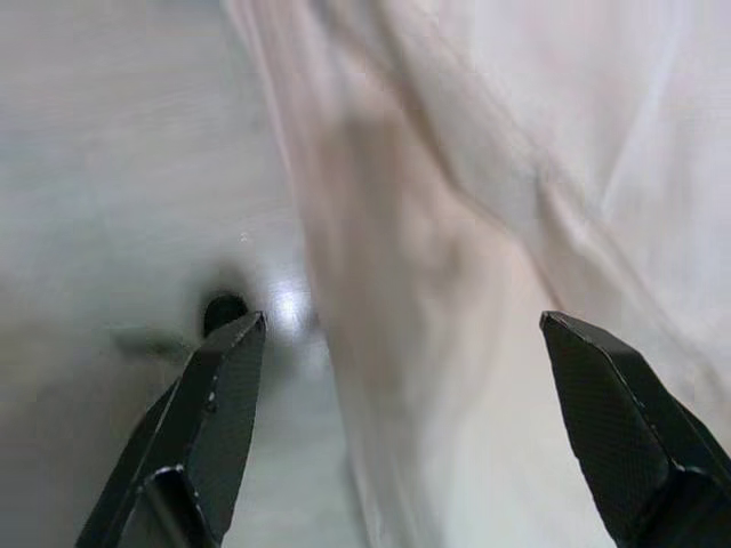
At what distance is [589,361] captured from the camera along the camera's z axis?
9.1 cm

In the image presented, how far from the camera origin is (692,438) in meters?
0.070

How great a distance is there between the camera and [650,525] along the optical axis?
7.4cm

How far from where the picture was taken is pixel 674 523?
0.070 meters

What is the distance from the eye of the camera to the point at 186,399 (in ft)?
0.239

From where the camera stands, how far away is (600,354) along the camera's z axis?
0.088 m

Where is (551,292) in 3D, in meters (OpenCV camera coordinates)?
(0.083, 0.011, 0.207)

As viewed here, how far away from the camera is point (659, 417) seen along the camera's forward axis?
0.241 feet

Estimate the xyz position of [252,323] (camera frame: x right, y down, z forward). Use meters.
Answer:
(-0.025, 0.012, 0.101)

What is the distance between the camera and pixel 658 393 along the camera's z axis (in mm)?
78

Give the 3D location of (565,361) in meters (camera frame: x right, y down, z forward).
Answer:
(0.044, 0.020, 0.102)

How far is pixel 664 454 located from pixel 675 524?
0.011m

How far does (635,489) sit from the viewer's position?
7.6cm
